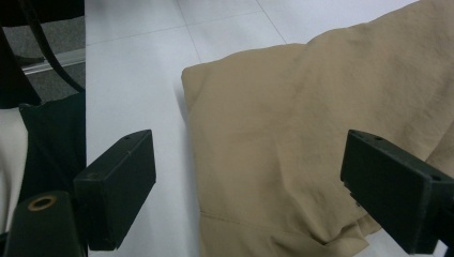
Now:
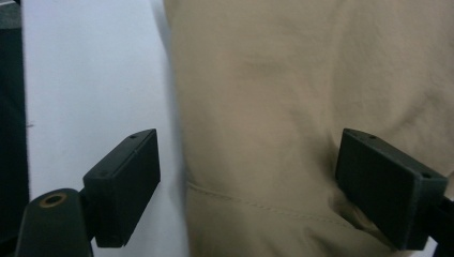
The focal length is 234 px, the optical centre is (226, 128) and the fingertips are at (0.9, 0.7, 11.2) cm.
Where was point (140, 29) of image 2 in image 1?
[167, 108]
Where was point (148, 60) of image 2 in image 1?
[172, 129]
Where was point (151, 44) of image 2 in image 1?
[175, 119]
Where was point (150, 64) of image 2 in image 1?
[173, 132]
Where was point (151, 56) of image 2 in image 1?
[174, 127]
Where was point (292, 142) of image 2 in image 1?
[269, 183]
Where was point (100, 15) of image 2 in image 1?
[139, 99]
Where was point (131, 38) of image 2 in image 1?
[160, 114]
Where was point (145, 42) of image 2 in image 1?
[170, 117]
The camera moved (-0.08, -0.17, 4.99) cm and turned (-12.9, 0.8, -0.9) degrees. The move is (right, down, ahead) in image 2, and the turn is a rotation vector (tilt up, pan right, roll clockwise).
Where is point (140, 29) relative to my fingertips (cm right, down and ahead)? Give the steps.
Match in image 1: (167, 108)
Lens distortion: small
Corrected for the turn = (167, 108) rotated by (12.9, -0.8, 0.9) degrees = (161, 52)
Disparity in y = 52 − 29 = 23 px
Pixels from centre = 52 − 128 = -76 px
Depth = (focal length × move down − pixels from centre × move ahead) / disparity = (234 × (-0.17) − (-76) × 4.99) / 23 = (-39.78 − (-379.24)) / 23 = 339.46 / 23 = 14.8 cm
Right of the camera = (x − centre x) × depth / focal length = (140 − 226) × 14.8 / 234 = -5.4 cm
Down from the camera = (y − centre y) × depth / focal length = (29 − 128) × 14.8 / 234 = -6.3 cm
From the fingertips = (right, down, depth) − fingertips = (-5.4, -6.3, 14.8) − (0.9, 0.7, 11.2) = (-6.3, -7.0, 3.6) cm
Would closing now pinch that exact spot? no
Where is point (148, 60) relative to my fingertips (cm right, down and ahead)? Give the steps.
Match in image 1: (172, 129)
Lens distortion: small
Corrected for the turn = (172, 129) rotated by (12.9, -0.8, 0.9) degrees = (168, 74)
Disparity in x = 168 − 148 = 20 px
Pixels from centre = 168 − 226 = -58 px
Depth = (focal length × move right − pixels from centre × move ahead) / disparity = (234 × (-0.08) − (-58) × 4.99) / 20 = (-18.72 − (-289.42)) / 20 = 270.7 / 20 = 13.5 cm
Right of the camera = (x − centre x) × depth / focal length = (148 − 226) × 13.5 / 234 = -4.5 cm
Down from the camera = (y − centre y) × depth / focal length = (60 − 128) × 13.5 / 234 = -3.9 cm
From the fingertips = (right, down, depth) − fingertips = (-4.5, -3.9, 13.5) − (0.9, 0.7, 11.2) = (-5.4, -4.6, 2.3) cm
Would closing now pinch that exact spot? no
